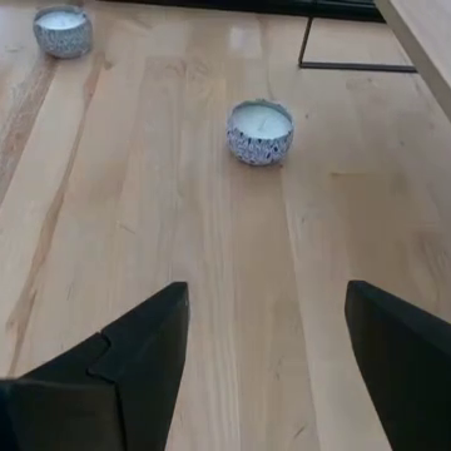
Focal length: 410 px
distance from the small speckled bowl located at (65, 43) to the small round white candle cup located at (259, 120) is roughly 24.3 centimeters
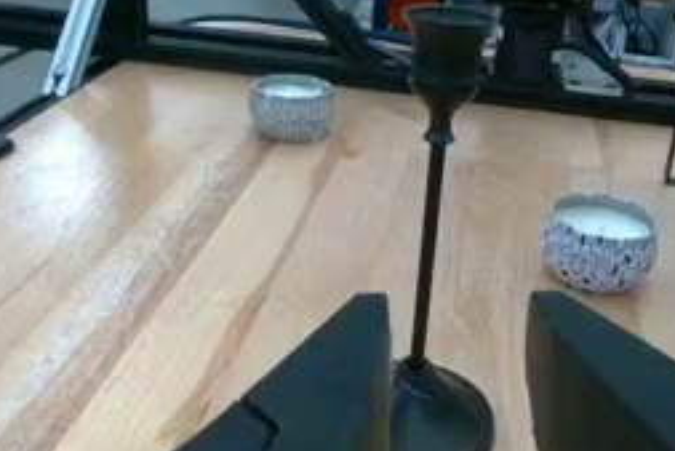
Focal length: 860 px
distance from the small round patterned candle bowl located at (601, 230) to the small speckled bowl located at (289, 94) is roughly 26.2 centimeters
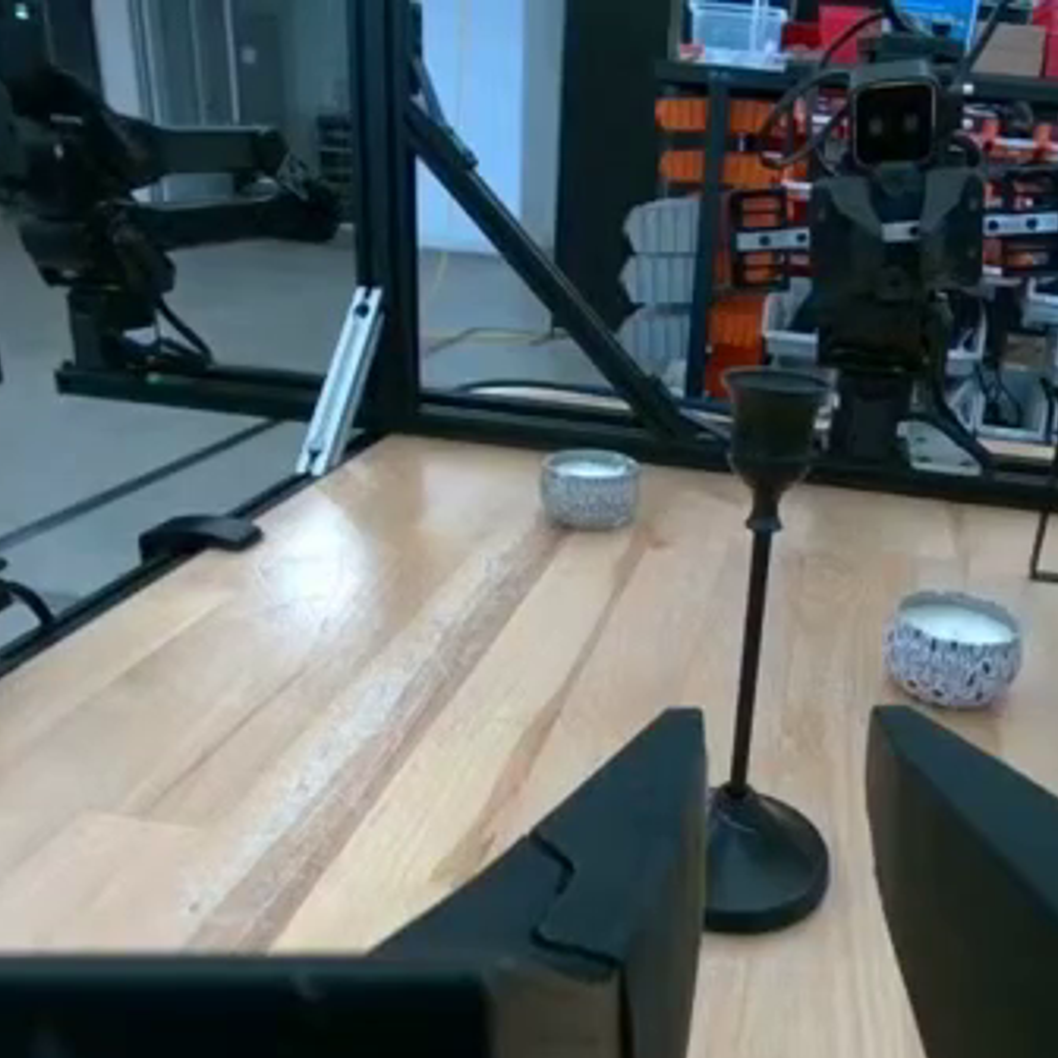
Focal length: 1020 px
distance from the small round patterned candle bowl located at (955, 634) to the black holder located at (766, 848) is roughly 15.5 centimeters
